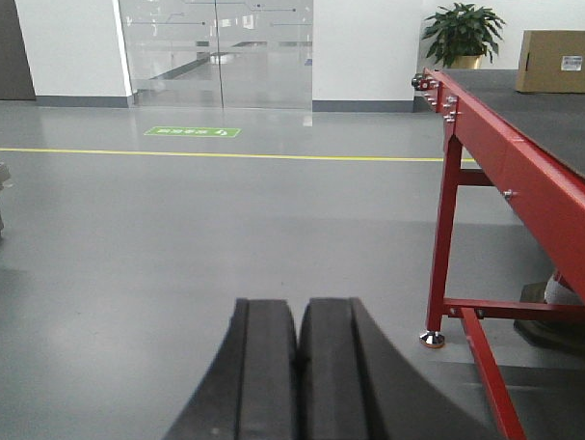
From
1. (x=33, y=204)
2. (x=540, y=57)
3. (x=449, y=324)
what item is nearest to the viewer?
(x=540, y=57)

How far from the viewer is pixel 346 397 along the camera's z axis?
8.9 centimetres

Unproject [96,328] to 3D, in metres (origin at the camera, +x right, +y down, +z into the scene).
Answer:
(-0.654, 0.362, 1.621)

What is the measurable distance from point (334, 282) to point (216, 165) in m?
1.591

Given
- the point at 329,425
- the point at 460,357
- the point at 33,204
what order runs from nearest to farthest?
the point at 329,425, the point at 460,357, the point at 33,204

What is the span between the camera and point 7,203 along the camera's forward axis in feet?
8.523

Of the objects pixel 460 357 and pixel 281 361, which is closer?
pixel 281 361

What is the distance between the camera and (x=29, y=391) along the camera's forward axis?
1.376 m

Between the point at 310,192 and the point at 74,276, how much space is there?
1.310 metres

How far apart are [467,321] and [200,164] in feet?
7.226

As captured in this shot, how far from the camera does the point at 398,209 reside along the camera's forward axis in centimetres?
248.1

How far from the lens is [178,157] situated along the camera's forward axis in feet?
10.906

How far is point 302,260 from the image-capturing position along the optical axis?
2.018 metres

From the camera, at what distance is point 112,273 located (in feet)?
6.334

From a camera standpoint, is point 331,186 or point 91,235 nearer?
point 91,235

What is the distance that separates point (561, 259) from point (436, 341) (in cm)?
93.4

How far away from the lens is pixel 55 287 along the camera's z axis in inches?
72.77

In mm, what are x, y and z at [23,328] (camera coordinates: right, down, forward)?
(-899, 363, 1625)

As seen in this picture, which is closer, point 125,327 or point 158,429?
point 158,429

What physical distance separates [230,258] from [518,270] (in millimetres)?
1176

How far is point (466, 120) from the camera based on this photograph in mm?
1162

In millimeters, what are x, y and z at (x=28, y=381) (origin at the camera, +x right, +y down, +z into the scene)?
(-764, 467, 1410)

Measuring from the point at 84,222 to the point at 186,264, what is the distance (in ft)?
2.359
